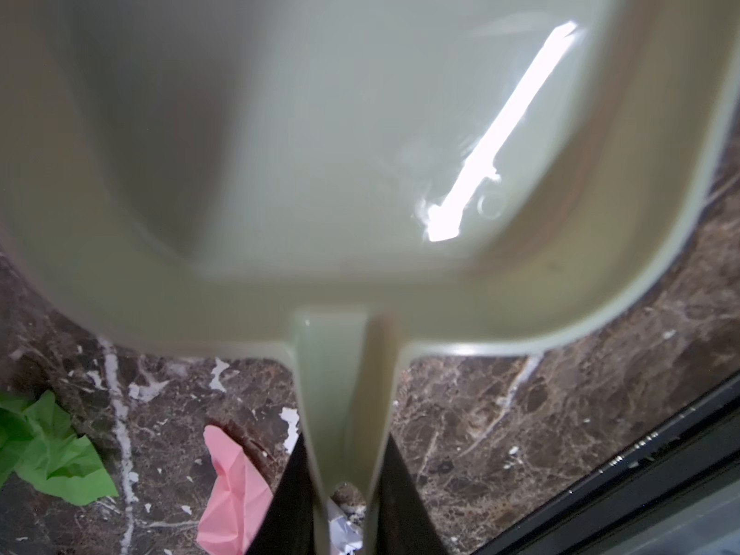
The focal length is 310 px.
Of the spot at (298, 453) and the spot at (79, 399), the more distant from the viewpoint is the spot at (79, 399).
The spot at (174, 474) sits 16.2 cm from the camera.
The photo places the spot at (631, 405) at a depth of 14.4 cm.
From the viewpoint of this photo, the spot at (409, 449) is 15.5 cm away.
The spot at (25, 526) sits 18.5 cm from the camera.
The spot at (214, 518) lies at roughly 14.1 cm from the camera.
